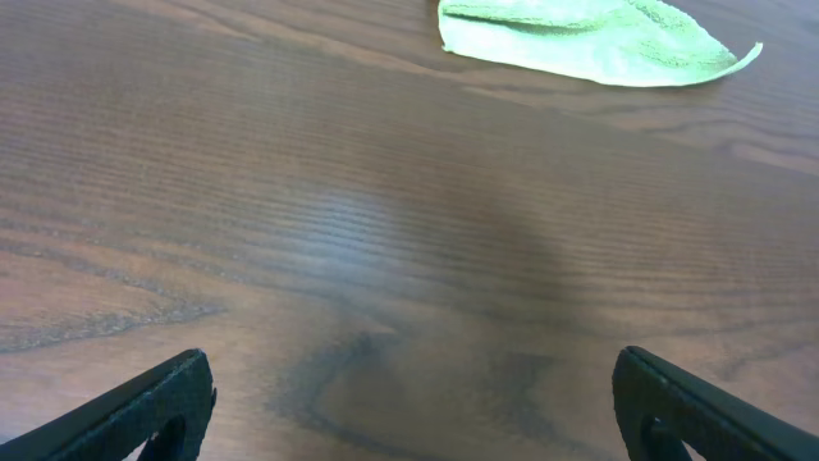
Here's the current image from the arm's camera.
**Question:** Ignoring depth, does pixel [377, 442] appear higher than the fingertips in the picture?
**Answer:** No.

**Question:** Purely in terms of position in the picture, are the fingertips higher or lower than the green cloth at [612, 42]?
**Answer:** In the picture, the fingertips appear lower than the green cloth at [612, 42].

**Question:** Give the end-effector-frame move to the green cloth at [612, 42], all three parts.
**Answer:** 168 mm to the right, 69 mm up and 302 mm forward to reach the green cloth.

